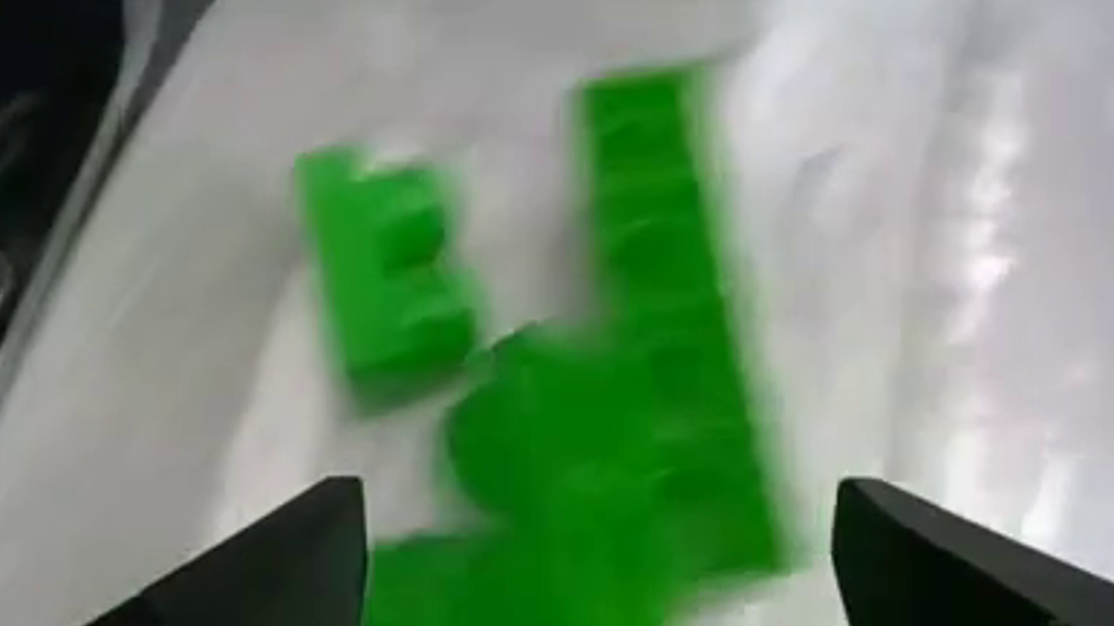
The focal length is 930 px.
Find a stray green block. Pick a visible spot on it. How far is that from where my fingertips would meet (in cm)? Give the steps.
Where the fingertips would meet: pixel (604, 540), depth ~ 10.9 cm
Stray green block: pixel (393, 292), depth ~ 22.9 cm
Forward = object depth - fingertip depth = 22.9 - 10.9 = 12.0 cm
Right of the fingertips ~ -4.0 cm
Down from the fingertips ~ -4.0 cm
Straight-line distance = sqrt(forward**2 + right**2 + down**2) = sqrt(12.0**2 + (-4.0)**2 + (-4.0)**2) = 13.3 cm
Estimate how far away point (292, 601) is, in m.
0.08
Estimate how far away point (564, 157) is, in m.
0.27
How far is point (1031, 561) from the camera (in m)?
0.08
